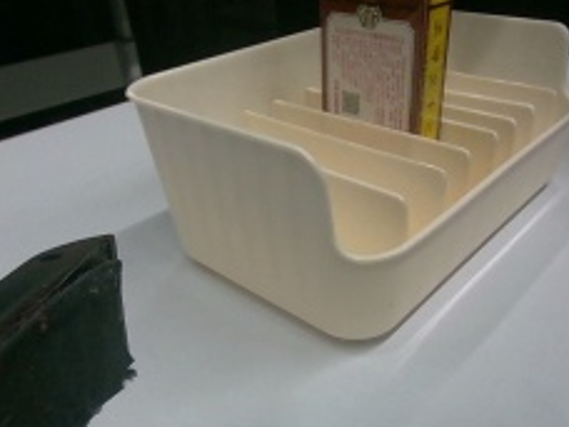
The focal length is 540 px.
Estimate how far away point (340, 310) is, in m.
0.220
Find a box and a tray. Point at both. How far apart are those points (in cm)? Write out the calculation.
Box: pixel (385, 56), depth ≈ 26.8 cm
Tray: pixel (298, 220), depth ≈ 20.3 cm
Gap in the image plane ≈ 9.3 cm
Depth gap = 26.8 − 20.3 = 6.5 cm
Total distance = √(gap in the image plane² + depth gap²) = √(9.3² + 6.5²) = 11.3 cm
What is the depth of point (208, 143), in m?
0.214
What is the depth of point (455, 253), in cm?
25.5
